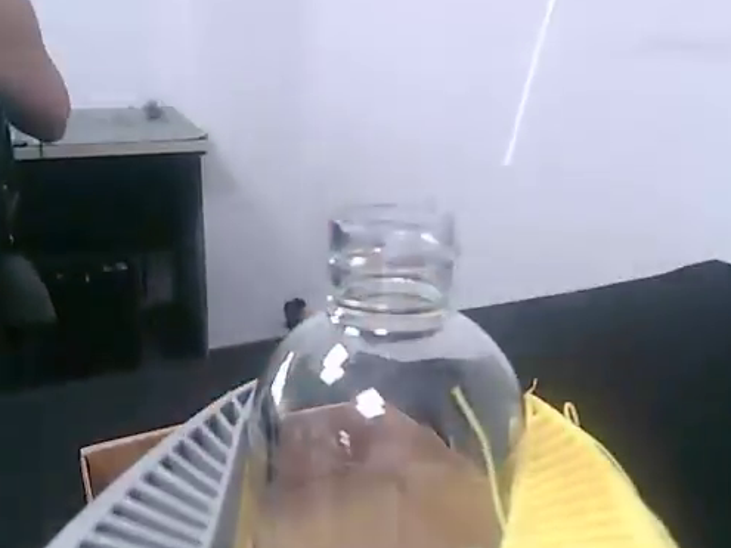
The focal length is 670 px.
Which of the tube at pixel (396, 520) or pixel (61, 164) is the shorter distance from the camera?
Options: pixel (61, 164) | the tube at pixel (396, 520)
the tube at pixel (396, 520)
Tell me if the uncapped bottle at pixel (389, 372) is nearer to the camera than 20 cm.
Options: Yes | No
Yes
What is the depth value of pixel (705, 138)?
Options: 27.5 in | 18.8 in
27.5 in
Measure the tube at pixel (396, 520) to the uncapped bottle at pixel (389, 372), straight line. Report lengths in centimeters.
2.1 cm
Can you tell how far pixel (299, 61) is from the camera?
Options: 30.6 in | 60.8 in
60.8 in
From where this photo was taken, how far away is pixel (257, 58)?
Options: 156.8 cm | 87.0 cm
156.8 cm
